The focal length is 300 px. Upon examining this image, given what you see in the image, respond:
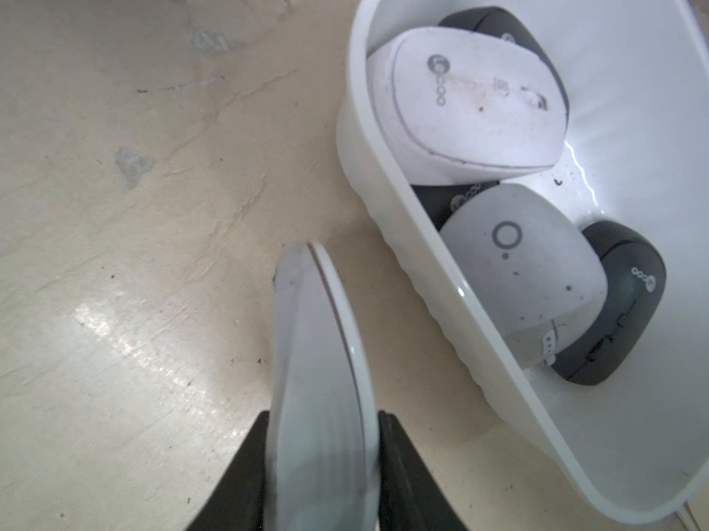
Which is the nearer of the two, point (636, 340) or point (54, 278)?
point (54, 278)

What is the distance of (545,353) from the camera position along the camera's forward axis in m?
0.15

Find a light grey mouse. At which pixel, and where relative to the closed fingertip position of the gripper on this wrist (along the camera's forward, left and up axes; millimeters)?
(524, 257), offset (35, -78, 53)

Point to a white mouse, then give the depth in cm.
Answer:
(465, 101), 12.0 cm

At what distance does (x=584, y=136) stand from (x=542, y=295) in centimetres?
13.7

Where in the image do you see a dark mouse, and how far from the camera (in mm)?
(625, 312), 192 mm

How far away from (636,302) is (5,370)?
33.0 centimetres

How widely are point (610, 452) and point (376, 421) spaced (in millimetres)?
165

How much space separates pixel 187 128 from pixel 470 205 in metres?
0.14

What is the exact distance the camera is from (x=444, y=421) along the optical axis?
18.9 centimetres

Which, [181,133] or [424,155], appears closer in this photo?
[424,155]

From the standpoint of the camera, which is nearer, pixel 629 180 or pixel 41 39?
pixel 41 39

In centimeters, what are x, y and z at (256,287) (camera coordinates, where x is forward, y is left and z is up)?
(15.3, 5.2, -1.1)

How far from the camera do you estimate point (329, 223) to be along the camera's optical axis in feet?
0.54

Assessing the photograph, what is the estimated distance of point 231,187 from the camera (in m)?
0.15

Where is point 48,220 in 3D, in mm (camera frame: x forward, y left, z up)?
(123, 139, 19)

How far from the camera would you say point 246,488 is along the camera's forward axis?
64mm

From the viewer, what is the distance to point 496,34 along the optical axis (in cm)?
16.0

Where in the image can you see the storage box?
(422, 275)

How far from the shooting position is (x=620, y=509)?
0.447 ft

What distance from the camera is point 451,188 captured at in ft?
0.49
